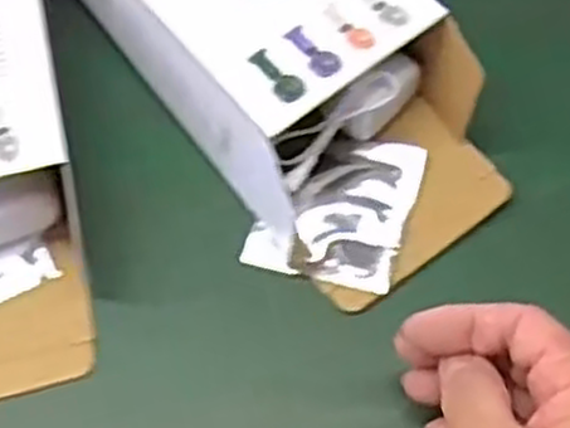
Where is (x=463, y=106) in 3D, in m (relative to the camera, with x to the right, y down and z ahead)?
(0.079, -0.047, 0.405)

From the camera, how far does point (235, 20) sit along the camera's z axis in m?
0.402

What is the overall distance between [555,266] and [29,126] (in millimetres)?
318

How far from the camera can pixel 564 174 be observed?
549 millimetres

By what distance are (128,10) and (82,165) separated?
0.074 m

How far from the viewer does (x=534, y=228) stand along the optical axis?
55.4cm

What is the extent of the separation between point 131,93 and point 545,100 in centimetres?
24.9

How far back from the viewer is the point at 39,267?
15.93 inches

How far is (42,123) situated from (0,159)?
2.1cm

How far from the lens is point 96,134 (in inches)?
17.68

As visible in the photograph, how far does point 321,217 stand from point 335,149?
0.040 meters

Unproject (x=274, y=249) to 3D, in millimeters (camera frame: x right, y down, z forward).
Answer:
(-4, 15, 402)

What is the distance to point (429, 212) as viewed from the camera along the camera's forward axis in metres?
0.404

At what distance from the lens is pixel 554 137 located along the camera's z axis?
55.0 cm

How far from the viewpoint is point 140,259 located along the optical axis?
419 mm

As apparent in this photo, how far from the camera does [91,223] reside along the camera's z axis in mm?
429

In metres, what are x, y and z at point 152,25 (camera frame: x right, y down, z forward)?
(-0.056, -0.082, 0.412)
